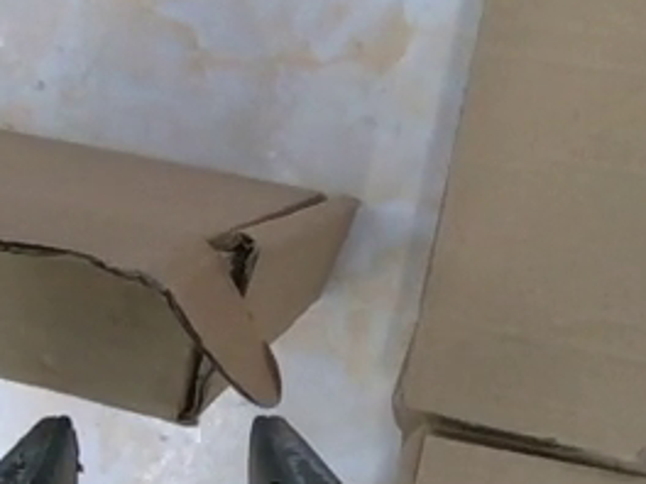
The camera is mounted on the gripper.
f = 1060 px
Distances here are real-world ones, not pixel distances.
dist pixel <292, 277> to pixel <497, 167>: 68 mm
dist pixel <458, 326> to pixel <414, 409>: 23 mm
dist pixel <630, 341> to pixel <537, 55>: 71 mm
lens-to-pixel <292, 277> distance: 223 mm
